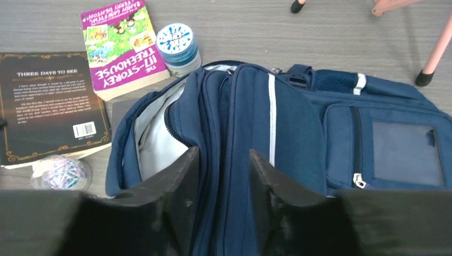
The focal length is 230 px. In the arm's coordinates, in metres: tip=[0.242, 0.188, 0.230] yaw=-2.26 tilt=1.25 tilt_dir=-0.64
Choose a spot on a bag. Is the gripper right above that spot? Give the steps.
Bag: pixel (346, 128)
Spot straight below the gripper: (229, 166)
Offset right in the picture ≈ 0.144 m
Offset up in the picture ≈ 0.074 m
Picture right, in the arm's axes = (cos(yaw), sin(yaw)) = (cos(-2.26), sin(-2.26)) = (-0.636, -0.772)
Picture up, in the arm's axes = (-sin(yaw), cos(yaw)) = (0.772, -0.636)
Move = offset right * picture right + offset up * picture up = 0.144 * (-0.636, -0.772) + 0.074 * (0.772, -0.636) = (-0.034, -0.158) m
Goal = tip + move = (0.242, 0.188) + (-0.034, -0.158) = (0.208, 0.030) m
Distance to move = sqrt((-0.034)^2 + (-0.158)^2) = 0.162 m
Lined up (within 0.02 m)? 0.162 >= 0.02, so no
